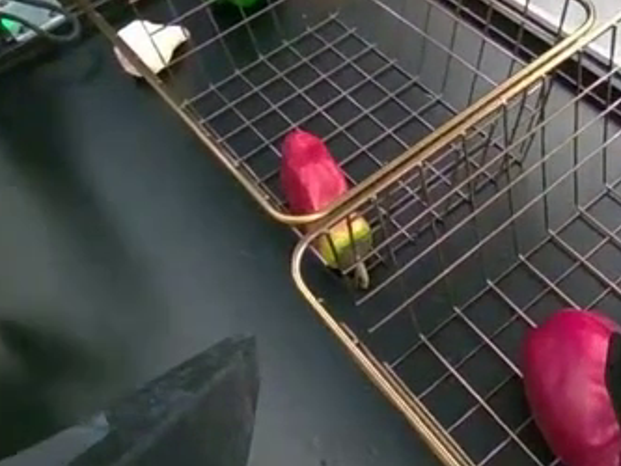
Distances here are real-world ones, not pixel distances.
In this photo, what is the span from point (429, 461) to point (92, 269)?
10.75 inches

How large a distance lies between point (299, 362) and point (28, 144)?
12.51 inches

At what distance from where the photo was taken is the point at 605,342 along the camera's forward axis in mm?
287

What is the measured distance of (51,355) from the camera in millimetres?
421

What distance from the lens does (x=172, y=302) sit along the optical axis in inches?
16.68

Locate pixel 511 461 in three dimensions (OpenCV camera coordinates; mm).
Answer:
(111, 126, 319)

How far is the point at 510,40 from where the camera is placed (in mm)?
493

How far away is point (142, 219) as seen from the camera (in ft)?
1.543

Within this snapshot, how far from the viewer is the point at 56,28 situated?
0.601 m

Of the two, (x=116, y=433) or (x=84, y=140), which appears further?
(x=84, y=140)

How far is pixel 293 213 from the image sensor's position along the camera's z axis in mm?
428

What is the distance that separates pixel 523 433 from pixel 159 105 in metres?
0.392

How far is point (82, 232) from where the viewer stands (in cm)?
47.5

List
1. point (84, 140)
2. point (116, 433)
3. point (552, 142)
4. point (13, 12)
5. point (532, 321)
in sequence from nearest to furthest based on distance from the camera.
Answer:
point (116, 433)
point (532, 321)
point (552, 142)
point (84, 140)
point (13, 12)

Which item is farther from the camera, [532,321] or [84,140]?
[84,140]

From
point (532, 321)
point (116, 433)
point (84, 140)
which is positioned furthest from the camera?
point (84, 140)

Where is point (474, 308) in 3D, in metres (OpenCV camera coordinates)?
(0.105, 0.048, 0.375)

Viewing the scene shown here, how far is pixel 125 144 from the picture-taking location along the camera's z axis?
0.518 meters

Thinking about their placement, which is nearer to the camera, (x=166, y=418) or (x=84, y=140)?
(x=166, y=418)

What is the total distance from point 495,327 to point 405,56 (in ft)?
0.846

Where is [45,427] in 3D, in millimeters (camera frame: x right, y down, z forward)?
(-162, 121, 391)

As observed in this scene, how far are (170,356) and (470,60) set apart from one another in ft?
1.081

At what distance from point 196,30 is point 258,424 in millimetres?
380
